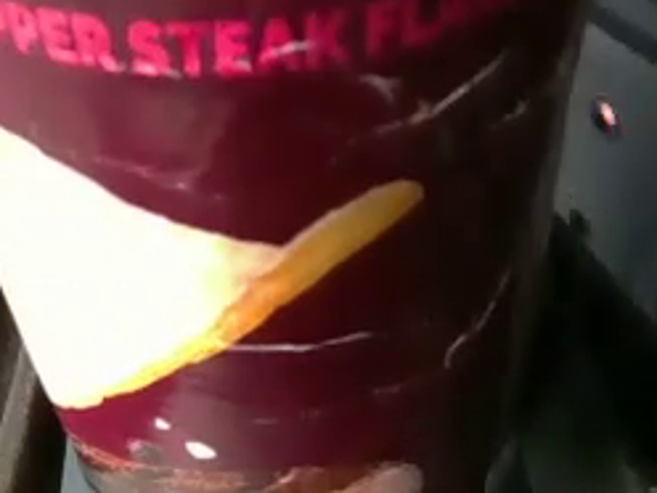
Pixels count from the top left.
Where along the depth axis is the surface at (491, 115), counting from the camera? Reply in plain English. Its depth is about 6.0 centimeters.
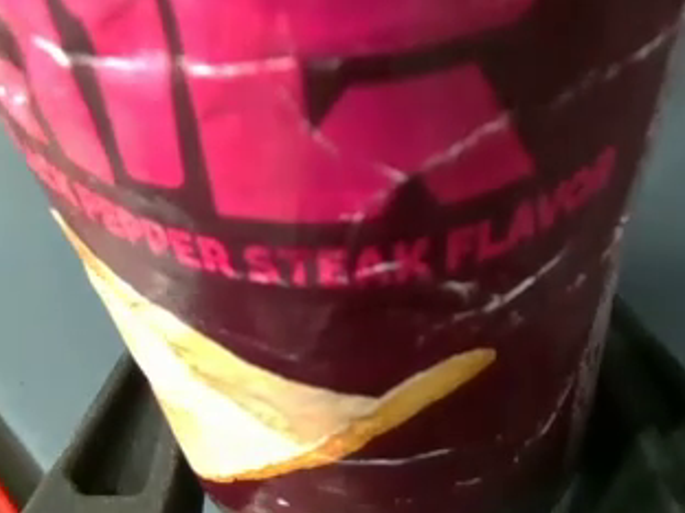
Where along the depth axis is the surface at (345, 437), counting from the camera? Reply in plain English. Its depth is about 6.9 centimeters.
